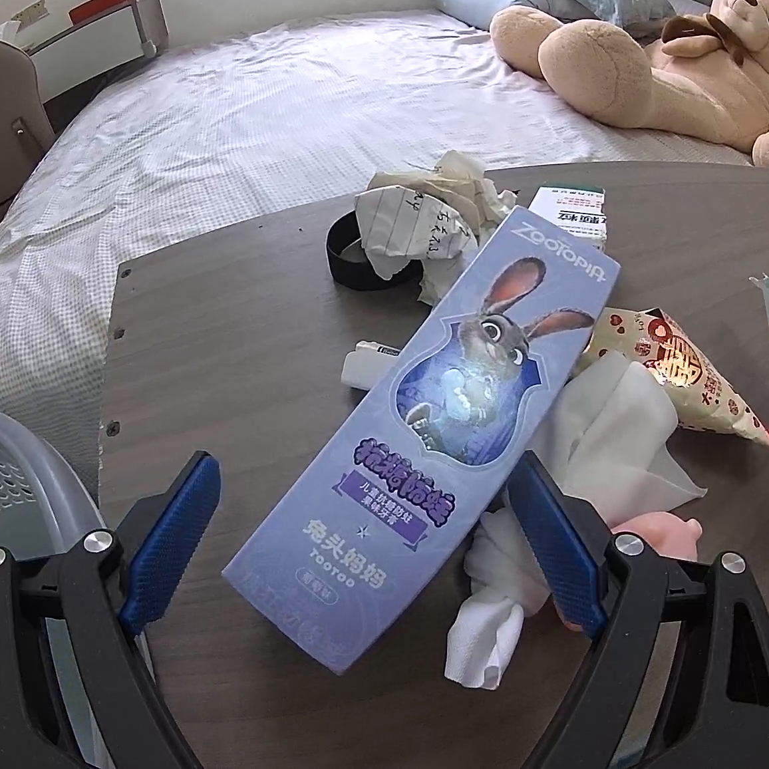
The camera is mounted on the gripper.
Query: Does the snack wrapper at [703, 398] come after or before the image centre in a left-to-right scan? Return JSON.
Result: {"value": "after"}
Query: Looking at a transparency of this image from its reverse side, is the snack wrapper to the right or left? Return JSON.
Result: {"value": "left"}
